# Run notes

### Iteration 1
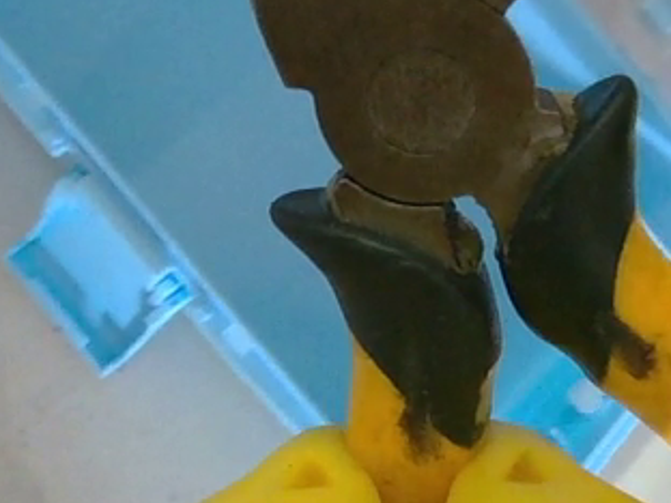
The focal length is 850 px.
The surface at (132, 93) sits 29.0 centimeters from the camera.
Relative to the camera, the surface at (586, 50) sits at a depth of 26.8 centimeters.

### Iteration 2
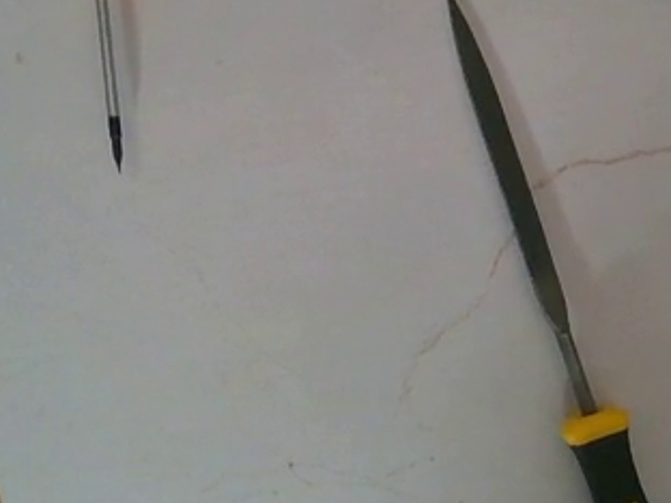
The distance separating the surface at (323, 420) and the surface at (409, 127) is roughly 7.9 centimeters.
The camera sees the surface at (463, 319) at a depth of 21.9 centimeters.
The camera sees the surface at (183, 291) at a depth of 22.5 centimeters.
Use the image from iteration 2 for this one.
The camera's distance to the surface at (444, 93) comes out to 21.7 centimeters.

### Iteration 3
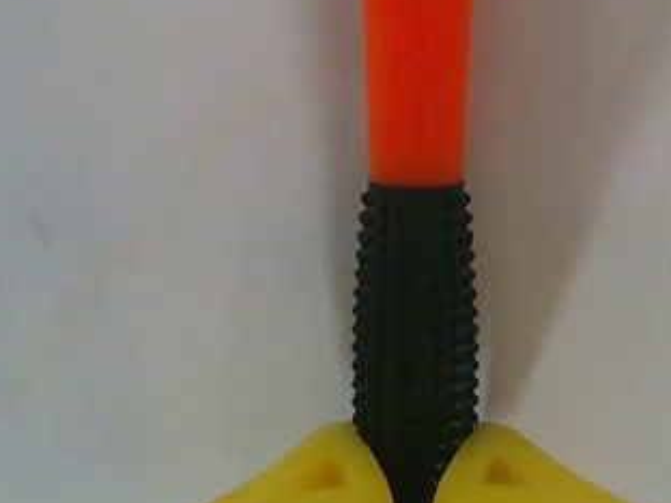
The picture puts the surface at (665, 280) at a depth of 9.2 centimeters.
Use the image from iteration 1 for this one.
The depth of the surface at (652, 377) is 7.7 centimeters.
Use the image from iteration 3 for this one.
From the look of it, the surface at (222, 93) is 9.3 centimeters from the camera.
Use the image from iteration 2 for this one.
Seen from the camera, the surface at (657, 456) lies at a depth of 21.6 centimeters.
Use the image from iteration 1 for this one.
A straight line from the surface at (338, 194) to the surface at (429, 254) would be 1.0 centimeters long.
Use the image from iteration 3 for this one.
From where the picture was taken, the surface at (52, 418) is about 10.6 centimeters away.
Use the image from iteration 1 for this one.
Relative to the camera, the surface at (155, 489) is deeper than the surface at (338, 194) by 19.6 centimeters.
